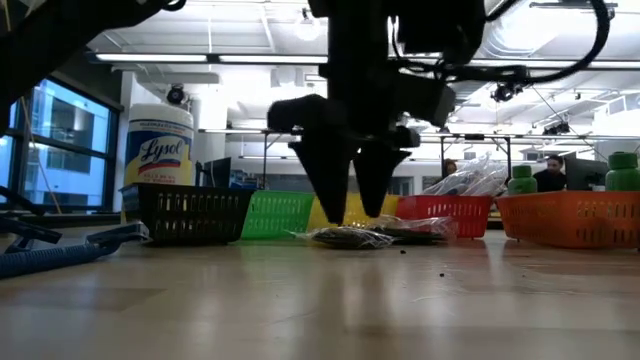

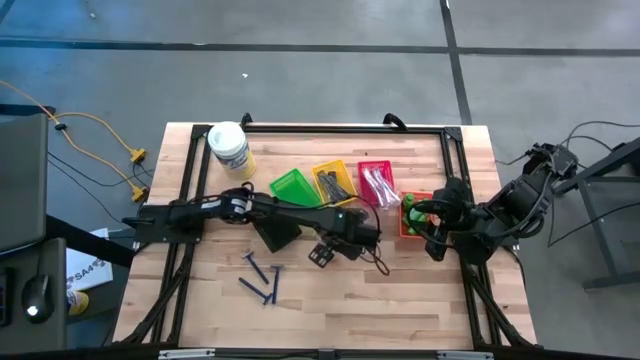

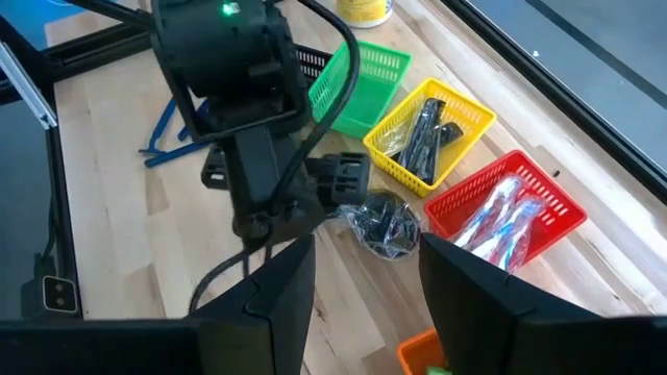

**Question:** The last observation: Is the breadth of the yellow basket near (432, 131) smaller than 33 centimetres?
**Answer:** yes

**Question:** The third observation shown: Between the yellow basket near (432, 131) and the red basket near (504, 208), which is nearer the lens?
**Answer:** the red basket

